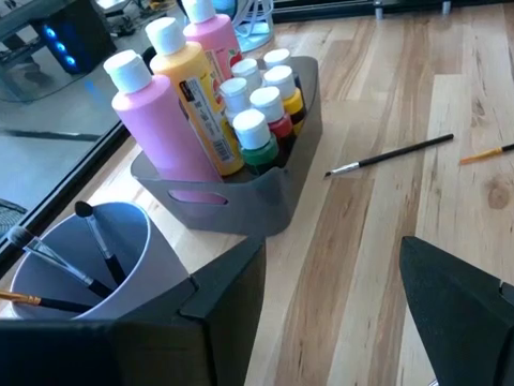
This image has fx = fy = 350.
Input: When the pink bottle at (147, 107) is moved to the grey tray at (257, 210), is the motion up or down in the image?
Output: down
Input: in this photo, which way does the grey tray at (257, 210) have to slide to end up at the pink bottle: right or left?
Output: left
